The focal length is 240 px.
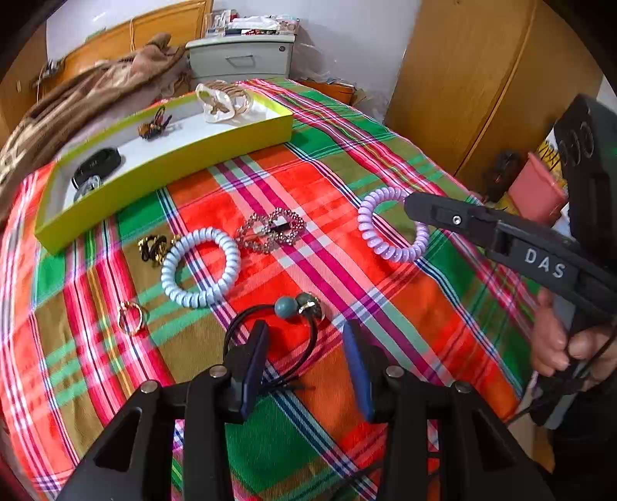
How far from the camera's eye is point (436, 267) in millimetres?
167

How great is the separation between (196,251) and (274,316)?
2.72 inches

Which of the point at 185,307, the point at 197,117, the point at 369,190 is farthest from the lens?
the point at 197,117

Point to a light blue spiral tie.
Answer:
[201, 266]

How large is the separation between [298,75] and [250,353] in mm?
1232

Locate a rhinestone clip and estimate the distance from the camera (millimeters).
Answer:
[272,229], 165 millimeters

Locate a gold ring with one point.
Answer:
[131, 318]

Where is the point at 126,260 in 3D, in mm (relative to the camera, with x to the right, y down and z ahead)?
(-128, -3, 135)

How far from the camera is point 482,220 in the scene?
0.09m

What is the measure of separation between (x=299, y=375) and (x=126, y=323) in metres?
0.11

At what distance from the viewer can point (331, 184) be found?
0.656 feet

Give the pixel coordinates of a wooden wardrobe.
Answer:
(482, 77)

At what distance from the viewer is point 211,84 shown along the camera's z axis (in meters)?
0.21

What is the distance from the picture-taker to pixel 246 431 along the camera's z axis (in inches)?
3.83

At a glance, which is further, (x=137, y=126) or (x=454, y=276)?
(x=137, y=126)

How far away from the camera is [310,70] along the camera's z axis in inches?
34.36

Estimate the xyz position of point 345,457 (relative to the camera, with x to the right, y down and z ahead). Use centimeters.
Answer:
(2.1, 10.2, 9.5)

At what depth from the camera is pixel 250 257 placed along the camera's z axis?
0.498 ft

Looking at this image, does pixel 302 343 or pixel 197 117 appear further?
pixel 197 117

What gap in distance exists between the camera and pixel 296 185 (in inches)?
7.59

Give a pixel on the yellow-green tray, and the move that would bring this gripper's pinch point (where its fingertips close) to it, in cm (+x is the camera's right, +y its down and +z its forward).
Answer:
(174, 170), offset (-11.2, -11.6, 3.9)

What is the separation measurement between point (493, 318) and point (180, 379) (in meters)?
0.23
